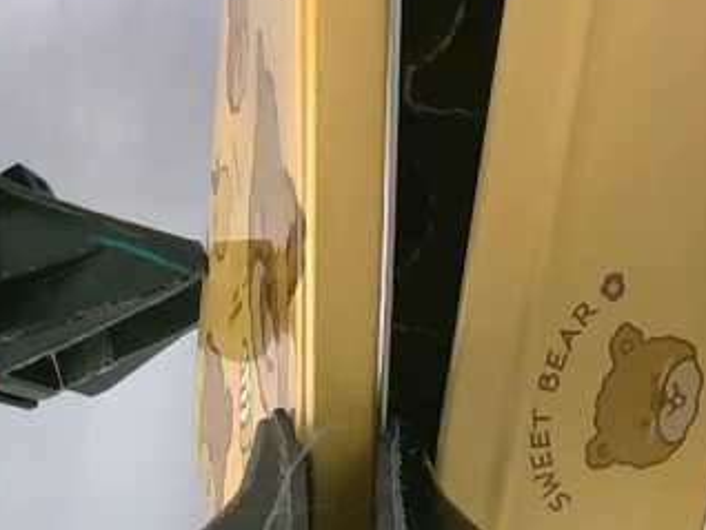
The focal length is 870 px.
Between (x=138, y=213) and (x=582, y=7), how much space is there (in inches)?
15.76

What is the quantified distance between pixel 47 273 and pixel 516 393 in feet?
0.667

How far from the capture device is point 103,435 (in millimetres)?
542

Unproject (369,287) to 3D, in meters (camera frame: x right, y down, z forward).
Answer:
(0.002, 0.003, 0.120)

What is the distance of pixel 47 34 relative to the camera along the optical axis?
0.452 metres

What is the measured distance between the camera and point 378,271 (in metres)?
0.120

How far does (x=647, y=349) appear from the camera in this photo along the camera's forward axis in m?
0.143

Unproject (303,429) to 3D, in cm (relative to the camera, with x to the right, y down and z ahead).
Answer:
(-0.7, 2.4, 12.7)

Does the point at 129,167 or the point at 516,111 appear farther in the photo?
the point at 129,167

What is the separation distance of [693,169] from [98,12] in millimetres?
384

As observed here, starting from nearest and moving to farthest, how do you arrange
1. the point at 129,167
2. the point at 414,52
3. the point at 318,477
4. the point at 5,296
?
the point at 318,477
the point at 414,52
the point at 5,296
the point at 129,167

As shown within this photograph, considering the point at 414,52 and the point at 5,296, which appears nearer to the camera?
the point at 414,52

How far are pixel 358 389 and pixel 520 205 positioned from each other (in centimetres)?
3.7

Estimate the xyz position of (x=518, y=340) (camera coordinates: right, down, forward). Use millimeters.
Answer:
(26, 12, 136)

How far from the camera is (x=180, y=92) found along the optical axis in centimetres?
47.7

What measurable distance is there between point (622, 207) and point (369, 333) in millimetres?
46

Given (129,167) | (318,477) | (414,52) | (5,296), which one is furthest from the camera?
(129,167)

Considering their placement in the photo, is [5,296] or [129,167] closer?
[5,296]

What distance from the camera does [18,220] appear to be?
11.92 inches

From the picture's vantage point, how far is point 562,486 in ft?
0.476

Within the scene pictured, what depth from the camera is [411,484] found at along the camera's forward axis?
4.23 inches

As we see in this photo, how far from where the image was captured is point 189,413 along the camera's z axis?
1.800ft

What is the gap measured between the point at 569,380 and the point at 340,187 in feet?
0.172
